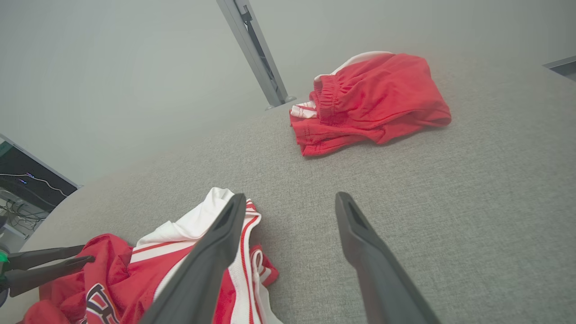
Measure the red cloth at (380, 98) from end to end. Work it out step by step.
Real size: about 15.4 cm
Endpoints: (291, 125), (434, 83)
Size in the image = sqrt((434 - 291)^2 + (125 - 83)^2) = 149 px
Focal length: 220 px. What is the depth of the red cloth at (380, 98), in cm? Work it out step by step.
Distance from the camera = focal length * real size / size in the image = 220 * 15.4 / 149 = 22.7 cm
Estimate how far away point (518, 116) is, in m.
0.209
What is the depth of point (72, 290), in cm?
24.0
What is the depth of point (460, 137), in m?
0.214
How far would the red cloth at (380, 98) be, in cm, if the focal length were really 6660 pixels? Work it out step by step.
Distance from the camera = focal length * real size / size in the image = 6660 * 15.4 / 149 = 688.3 cm
